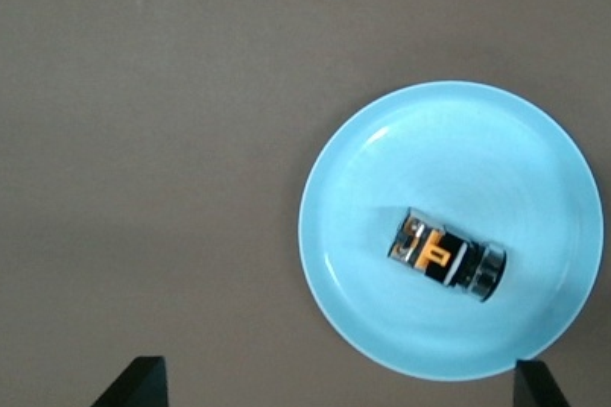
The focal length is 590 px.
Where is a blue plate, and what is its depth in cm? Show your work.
Location: (465, 154)
Edges: (300, 231), (602, 231)
Span in pixels = 602 − 300 = 302 px
Actual span ≈ 18.6 cm
Depth = focal length × actual span / span in pixels = 590 × 18.6 / 302 = 36.3 cm
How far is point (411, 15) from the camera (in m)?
0.37
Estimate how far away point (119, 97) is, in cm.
38.7
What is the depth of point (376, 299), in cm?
38.1
